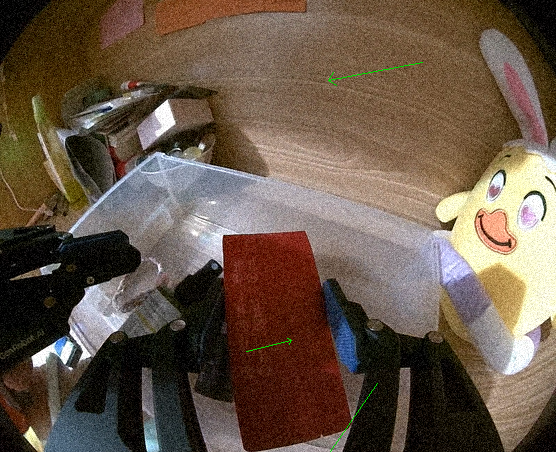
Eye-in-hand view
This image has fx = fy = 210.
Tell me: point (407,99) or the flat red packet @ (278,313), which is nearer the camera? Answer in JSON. {"answer": "flat red packet @ (278,313)"}
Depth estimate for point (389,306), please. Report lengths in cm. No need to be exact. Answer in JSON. {"answer_cm": 15}
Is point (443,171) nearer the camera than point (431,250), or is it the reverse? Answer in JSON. {"answer": "point (431,250)"}
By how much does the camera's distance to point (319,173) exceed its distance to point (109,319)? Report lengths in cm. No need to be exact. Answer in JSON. {"answer_cm": 10}
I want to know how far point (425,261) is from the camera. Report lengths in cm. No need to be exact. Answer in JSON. {"answer_cm": 12}
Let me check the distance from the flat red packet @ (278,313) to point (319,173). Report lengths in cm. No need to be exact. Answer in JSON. {"answer_cm": 19}
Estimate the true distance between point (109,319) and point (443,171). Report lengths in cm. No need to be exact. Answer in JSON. {"answer_cm": 37}
